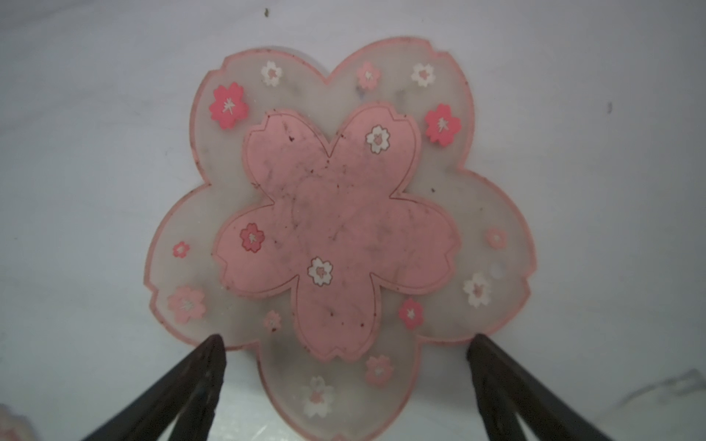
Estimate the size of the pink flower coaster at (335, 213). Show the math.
Physical size ≈ 15.3 cm
Edge pixels: (191, 343), (471, 97)
Apparent size = sqrt((471 - 191)^2 + (343 - 97)^2) = 373 px
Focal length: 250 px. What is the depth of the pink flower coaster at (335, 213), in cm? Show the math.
Depth = focal length * physical size / apparent size = 250 * 15.3 / 373 = 10.3 cm
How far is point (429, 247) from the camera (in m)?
0.10
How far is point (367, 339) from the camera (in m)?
0.10
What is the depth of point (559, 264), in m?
0.10
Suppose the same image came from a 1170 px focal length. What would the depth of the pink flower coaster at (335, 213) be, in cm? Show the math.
Depth = focal length * physical size / apparent size = 1170 * 15.3 / 373 = 48.0 cm
